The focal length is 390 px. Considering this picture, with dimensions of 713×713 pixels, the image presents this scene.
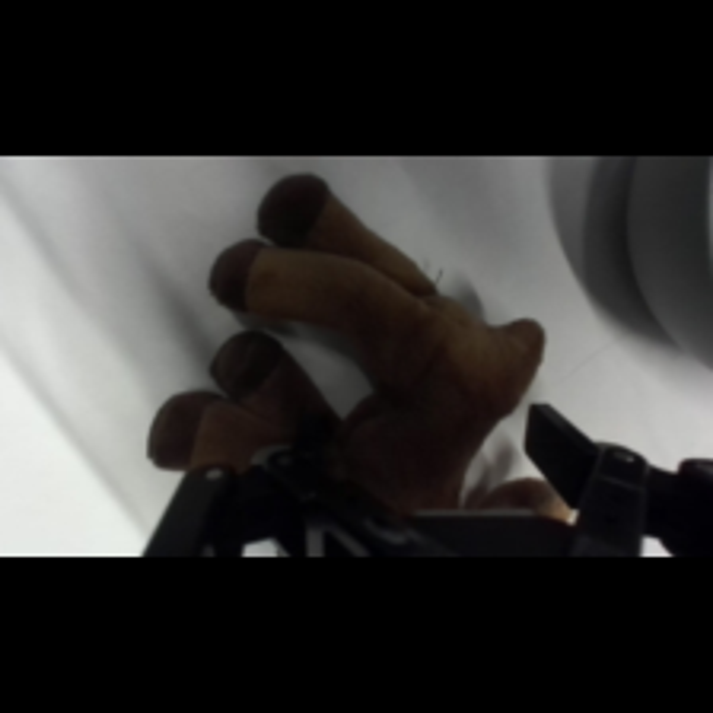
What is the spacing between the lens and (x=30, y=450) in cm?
16.4

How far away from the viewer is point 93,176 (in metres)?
0.152

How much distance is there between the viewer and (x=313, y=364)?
0.169m

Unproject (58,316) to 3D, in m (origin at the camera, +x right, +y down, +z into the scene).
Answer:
(-0.122, -0.018, 0.158)

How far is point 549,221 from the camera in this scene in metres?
0.170

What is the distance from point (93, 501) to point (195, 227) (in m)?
0.128

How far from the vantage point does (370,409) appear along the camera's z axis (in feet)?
0.449

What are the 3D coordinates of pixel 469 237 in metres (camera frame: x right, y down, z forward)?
(0.049, -0.054, 0.168)

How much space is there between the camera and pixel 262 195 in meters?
0.158

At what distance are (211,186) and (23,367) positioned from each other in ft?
0.355

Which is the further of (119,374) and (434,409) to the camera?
(119,374)

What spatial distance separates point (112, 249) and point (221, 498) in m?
0.122

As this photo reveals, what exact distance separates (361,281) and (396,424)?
0.049 metres

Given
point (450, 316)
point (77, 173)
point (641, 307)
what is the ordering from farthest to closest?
1. point (641, 307)
2. point (77, 173)
3. point (450, 316)

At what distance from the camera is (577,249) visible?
6.79 inches

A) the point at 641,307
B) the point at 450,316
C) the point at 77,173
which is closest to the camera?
the point at 450,316

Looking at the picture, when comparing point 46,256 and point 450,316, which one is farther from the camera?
point 46,256

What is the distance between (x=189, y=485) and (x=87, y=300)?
0.358ft

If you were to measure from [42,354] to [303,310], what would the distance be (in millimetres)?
118

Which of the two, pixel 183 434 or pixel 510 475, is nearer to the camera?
pixel 183 434

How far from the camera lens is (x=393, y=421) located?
0.427ft

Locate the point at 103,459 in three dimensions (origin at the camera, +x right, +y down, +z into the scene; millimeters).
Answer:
(-111, 43, 167)

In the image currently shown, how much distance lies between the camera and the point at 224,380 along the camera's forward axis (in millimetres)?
143
